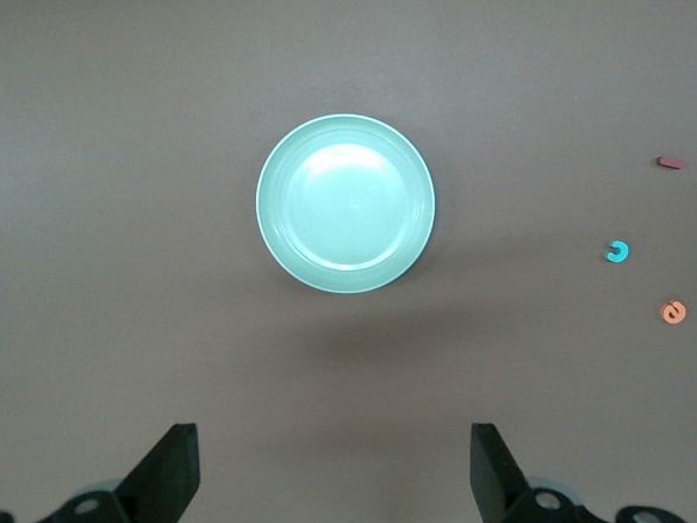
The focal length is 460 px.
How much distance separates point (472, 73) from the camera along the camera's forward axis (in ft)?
1.627

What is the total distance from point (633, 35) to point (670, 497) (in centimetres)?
55.9

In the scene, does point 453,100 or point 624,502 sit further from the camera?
point 624,502

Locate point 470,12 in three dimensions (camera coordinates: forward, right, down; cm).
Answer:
(48.5, 13.0, -26.7)

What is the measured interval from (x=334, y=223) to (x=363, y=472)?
1.065 feet

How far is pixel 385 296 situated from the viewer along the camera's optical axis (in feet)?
1.803

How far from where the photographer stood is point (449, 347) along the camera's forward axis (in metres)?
0.555

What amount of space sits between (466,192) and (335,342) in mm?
236

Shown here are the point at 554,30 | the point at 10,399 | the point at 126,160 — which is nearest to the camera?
the point at 554,30

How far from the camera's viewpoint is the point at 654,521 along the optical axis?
92 mm

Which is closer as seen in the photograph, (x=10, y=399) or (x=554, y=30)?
(x=554, y=30)

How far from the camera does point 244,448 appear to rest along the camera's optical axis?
601mm

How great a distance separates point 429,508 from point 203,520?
30.4 cm

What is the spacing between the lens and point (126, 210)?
55.4cm

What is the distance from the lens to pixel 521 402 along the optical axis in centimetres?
56.1

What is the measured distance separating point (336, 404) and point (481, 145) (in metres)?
0.356

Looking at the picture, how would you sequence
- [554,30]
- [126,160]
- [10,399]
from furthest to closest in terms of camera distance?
[10,399] → [126,160] → [554,30]

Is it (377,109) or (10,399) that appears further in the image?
(10,399)

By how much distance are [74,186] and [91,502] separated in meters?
0.540

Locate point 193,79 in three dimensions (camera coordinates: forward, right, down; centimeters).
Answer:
(52.0, -17.3, -20.4)

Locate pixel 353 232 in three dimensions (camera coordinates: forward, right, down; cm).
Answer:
(53.0, 0.6, -3.3)

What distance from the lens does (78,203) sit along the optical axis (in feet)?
1.827

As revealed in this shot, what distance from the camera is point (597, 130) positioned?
497 mm
